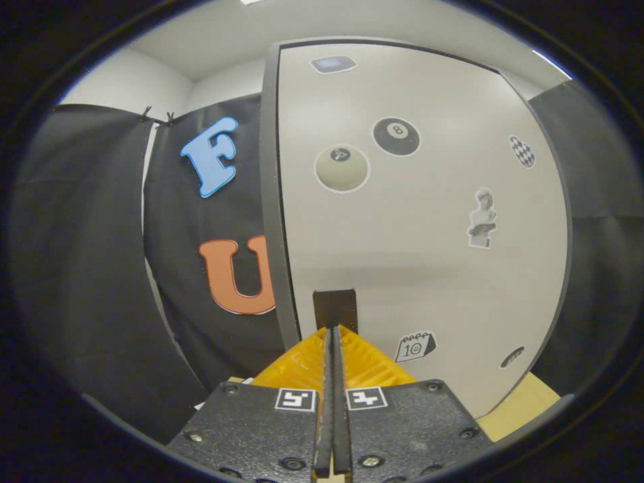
If you stretched a string from pixel (285, 115) straight to pixel (483, 141), how long would it be? 225 millimetres.
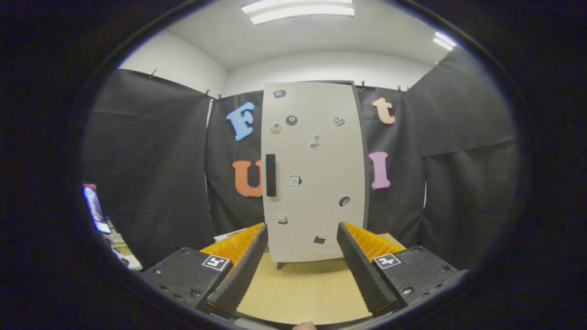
If you stretched a string from pixel (328, 140) straight to pixel (192, 213), how long would it be? 1168 millimetres.
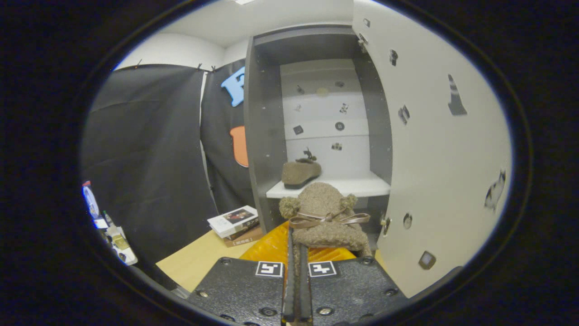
If you stretched a string from pixel (260, 142) straight to the shelf located at (357, 185), how long would it be? 320 millimetres.
